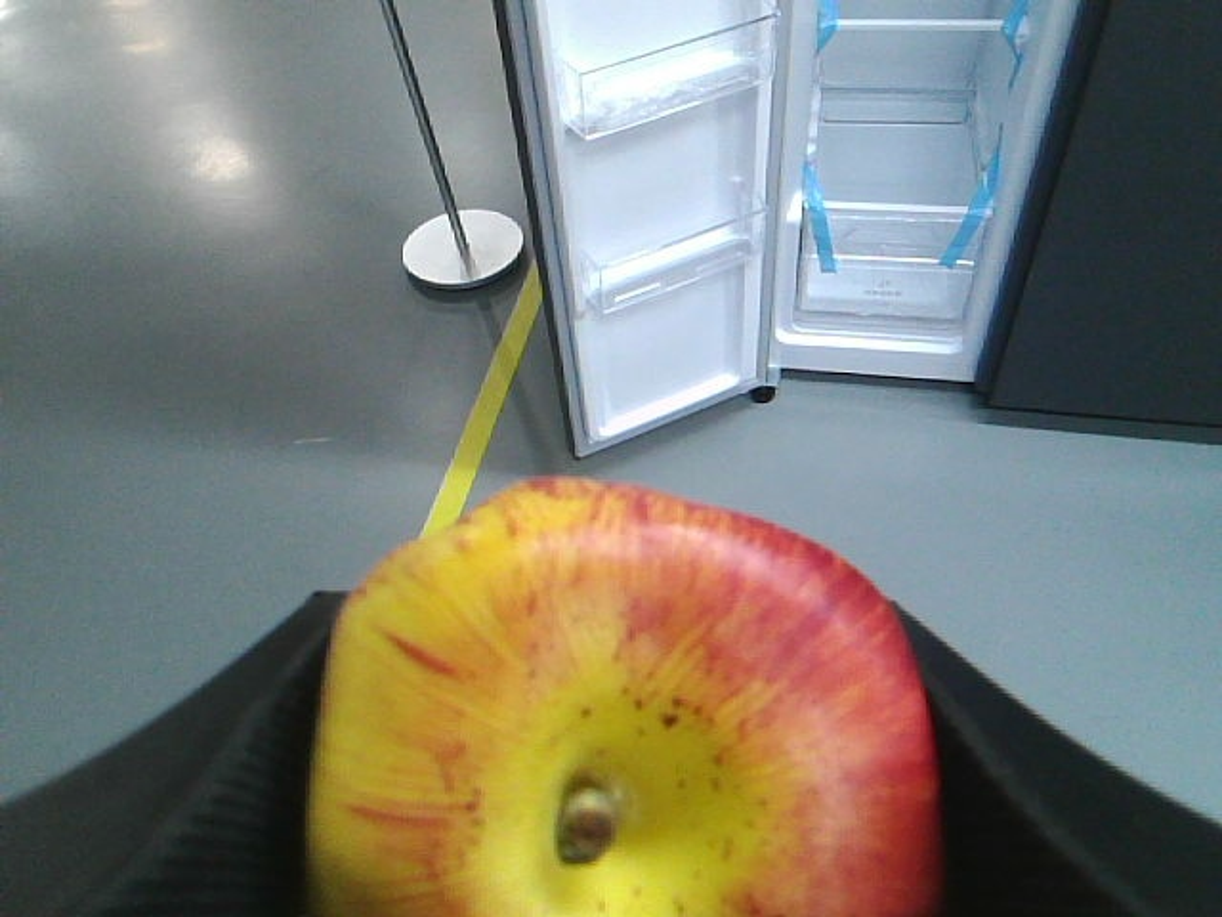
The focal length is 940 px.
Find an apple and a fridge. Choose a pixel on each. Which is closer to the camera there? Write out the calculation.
Apple: at (613, 698), depth ≈ 8.9 cm
Fridge: at (774, 186), depth ≈ 138.0 cm
Comparison: 8.9 < 138.0
Closer: apple
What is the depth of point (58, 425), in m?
1.874
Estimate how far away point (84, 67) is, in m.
3.050
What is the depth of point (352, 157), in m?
2.501
